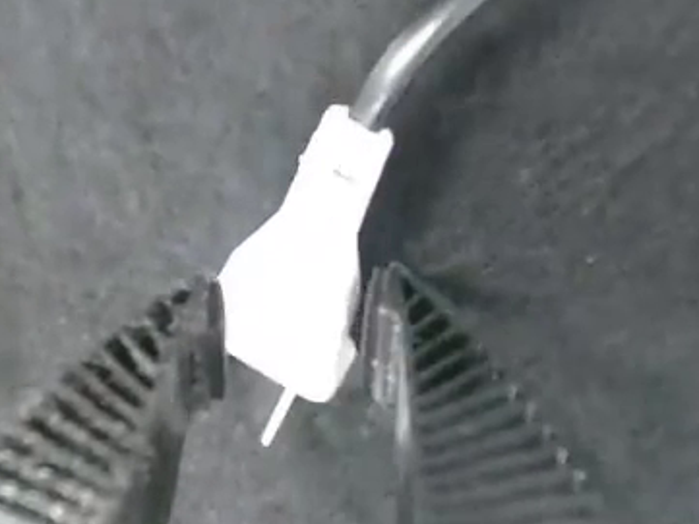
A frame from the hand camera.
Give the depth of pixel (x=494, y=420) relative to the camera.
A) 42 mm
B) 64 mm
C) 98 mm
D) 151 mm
C)
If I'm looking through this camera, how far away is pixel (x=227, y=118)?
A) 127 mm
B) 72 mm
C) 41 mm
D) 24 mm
A)
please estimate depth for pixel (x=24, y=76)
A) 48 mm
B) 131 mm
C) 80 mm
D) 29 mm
B)
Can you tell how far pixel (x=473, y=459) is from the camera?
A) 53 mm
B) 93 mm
B)
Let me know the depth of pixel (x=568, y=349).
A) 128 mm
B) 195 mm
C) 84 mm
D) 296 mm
A)
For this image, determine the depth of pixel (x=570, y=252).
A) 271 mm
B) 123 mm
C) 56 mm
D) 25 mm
B)
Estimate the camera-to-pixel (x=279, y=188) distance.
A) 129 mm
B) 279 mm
A)
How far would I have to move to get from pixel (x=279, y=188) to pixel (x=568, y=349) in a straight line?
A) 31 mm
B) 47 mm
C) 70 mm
B)
